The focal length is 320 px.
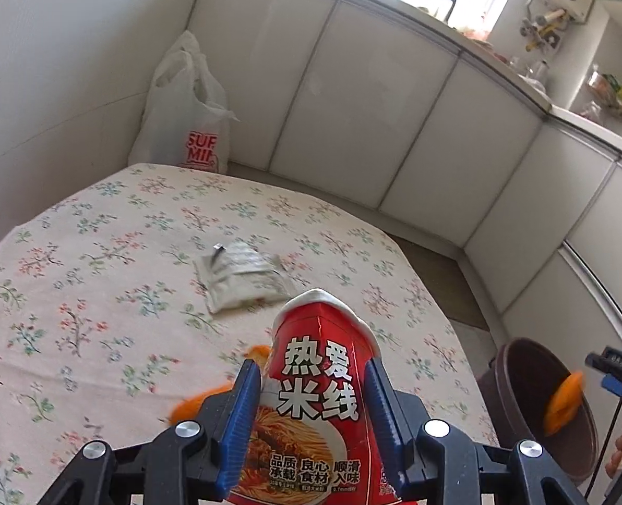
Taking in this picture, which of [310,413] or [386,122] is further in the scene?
[386,122]

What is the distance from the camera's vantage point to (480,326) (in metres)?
0.974

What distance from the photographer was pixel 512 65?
3.720 feet

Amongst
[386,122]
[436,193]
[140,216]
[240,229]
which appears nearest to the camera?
[140,216]

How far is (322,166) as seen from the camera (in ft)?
3.442

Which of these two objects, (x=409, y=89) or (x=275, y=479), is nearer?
(x=275, y=479)

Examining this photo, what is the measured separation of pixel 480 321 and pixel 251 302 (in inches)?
37.75

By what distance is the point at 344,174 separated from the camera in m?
1.066

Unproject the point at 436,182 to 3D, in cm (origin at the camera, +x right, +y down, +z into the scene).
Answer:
(43.9, -25.7, 106.2)

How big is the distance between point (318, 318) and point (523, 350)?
19.17 inches

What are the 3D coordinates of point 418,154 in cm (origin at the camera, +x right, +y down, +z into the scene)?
(35.6, -33.6, 100.9)

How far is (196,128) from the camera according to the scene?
77.5 cm

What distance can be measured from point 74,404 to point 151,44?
83.3 centimetres

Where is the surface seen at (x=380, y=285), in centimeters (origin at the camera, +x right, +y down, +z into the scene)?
(9.6, 4.5, 44.0)

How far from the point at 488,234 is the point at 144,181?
1122mm

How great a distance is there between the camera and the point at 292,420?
9.2 cm

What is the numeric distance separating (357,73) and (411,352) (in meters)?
0.837

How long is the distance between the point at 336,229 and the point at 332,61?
2.059ft

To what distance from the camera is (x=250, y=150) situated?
101.1cm

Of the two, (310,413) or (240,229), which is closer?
(310,413)

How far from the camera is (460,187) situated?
1.068m

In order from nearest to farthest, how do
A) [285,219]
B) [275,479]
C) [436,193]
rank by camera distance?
[275,479], [285,219], [436,193]

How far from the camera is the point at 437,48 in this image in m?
0.799
